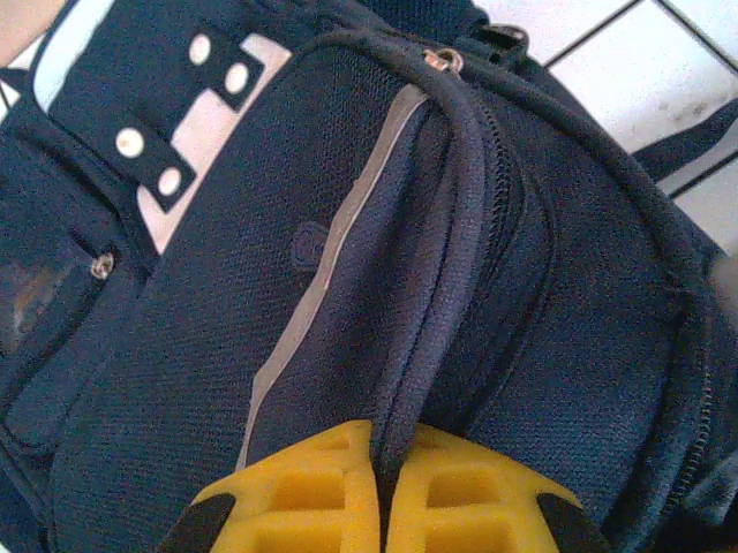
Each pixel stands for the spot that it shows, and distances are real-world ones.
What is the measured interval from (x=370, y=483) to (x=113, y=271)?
0.796 ft

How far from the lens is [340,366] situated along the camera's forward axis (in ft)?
0.361

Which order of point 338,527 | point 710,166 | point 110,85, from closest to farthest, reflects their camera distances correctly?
point 338,527 < point 710,166 < point 110,85

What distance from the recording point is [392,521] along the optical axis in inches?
2.33

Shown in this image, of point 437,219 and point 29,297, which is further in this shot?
point 29,297

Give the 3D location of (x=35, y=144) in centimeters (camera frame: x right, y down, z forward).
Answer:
(-20.7, -8.4, 28.1)

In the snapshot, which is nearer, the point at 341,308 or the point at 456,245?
the point at 456,245

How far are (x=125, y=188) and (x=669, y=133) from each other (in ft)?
0.977

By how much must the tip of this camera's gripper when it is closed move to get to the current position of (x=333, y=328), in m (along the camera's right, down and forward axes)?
(-0.009, -0.022, 0.016)

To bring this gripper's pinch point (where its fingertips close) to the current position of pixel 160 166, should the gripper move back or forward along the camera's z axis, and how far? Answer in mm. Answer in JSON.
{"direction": "forward", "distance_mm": 154}

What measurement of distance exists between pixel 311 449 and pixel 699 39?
11.42 inches

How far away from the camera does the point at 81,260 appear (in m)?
0.266

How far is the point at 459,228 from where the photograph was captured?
79mm

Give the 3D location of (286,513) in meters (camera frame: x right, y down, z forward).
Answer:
(-0.011, 0.031, 0.059)

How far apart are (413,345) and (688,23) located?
27.5cm

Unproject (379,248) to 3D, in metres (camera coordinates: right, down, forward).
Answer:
(0.003, -0.007, 0.104)

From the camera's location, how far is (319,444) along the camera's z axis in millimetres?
79

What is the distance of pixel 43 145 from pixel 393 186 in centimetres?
28.2

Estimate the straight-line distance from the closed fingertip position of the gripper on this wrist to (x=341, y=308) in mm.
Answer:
32

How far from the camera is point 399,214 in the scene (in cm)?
10.1

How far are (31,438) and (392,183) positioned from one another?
26.7cm

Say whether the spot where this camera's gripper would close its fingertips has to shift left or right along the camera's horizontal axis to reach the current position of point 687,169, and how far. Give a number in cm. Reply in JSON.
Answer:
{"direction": "right", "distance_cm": 16.3}

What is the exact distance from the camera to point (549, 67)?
0.258 metres

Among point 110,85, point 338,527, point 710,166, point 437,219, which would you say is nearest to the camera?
point 338,527

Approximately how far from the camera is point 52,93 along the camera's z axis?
0.894 ft

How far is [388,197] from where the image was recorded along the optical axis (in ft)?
0.331
